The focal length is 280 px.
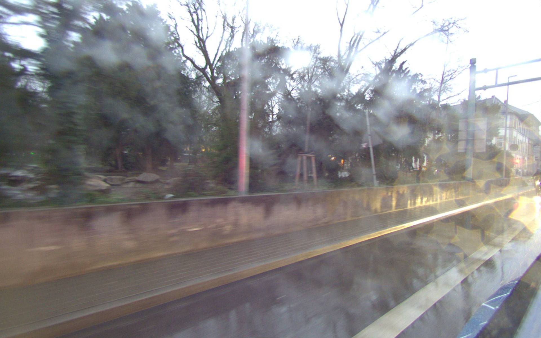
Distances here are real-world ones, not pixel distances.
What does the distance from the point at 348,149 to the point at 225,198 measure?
24.3 ft

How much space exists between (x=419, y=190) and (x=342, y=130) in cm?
403

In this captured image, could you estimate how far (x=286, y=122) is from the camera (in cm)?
1576

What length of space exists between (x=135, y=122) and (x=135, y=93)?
11.6 m

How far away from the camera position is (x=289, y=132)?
1357cm

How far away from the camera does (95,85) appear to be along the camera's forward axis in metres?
6.20

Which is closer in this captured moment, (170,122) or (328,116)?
(328,116)

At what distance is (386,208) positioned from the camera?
840 centimetres

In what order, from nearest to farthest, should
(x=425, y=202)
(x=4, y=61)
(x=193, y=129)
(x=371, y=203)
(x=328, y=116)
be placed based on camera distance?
(x=4, y=61)
(x=371, y=203)
(x=425, y=202)
(x=328, y=116)
(x=193, y=129)

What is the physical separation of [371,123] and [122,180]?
14.1m

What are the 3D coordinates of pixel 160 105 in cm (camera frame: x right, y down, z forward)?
(-742, -407, 1950)

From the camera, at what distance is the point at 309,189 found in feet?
32.6

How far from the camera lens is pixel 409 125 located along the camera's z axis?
870 inches

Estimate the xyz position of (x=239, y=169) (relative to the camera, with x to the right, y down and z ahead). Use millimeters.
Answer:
(-850, 131, 8816)

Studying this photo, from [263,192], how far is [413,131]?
18684 millimetres

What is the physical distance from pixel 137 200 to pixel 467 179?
58.5 ft

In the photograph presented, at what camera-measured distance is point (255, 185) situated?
901 cm

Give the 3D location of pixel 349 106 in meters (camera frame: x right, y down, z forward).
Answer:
(3.79, -2.63, 12.83)

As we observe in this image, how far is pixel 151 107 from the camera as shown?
18894 mm

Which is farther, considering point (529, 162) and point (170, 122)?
point (529, 162)

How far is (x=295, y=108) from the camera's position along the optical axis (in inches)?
566

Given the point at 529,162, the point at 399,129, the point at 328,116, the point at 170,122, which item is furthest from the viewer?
the point at 529,162
